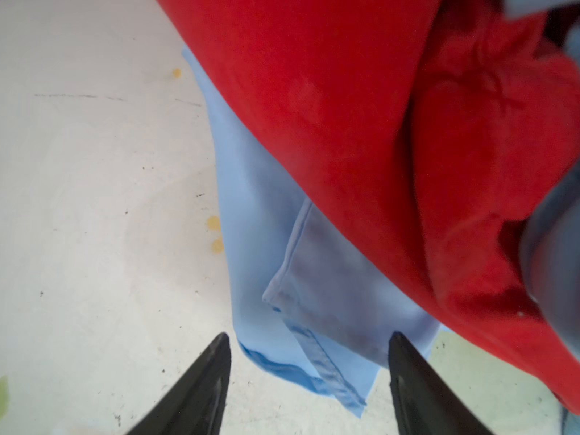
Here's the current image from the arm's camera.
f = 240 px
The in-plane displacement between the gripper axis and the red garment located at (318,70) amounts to 0.2 centimetres right and 8.9 centimetres up.
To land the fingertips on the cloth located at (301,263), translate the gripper 0.3 centimetres left, 3.1 centimetres up and 1.1 centimetres forward.
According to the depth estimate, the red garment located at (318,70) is 5.1 centimetres from the camera.
